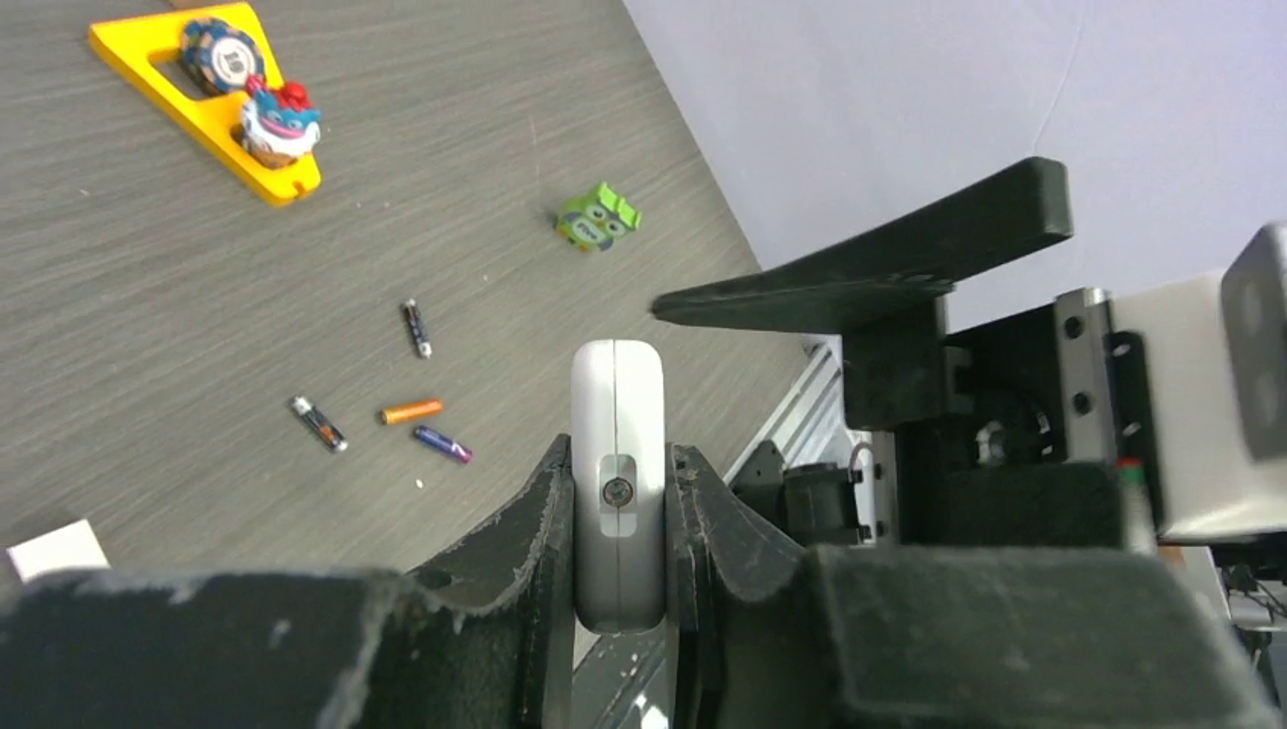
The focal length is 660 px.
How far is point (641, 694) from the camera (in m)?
0.543
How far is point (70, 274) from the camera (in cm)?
34.9
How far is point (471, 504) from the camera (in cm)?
47.9
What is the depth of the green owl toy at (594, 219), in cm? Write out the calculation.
Physical span ~ 5.3 cm
Opposite edges: (573, 198), (616, 241)
Apparent span = sqrt((616 - 573)**2 + (241 - 198)**2) = 61 px
Depth = focal length * physical span / apparent span = 660 * 5.3 / 61 = 57.3 cm
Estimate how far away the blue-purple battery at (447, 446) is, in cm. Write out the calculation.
Physical span ~ 4.5 cm
Opposite edges: (414, 429), (471, 459)
Apparent span = sqrt((471 - 414)**2 + (459 - 429)**2) = 64 px
Depth = focal length * physical span / apparent span = 660 * 4.5 / 64 = 46.4 cm
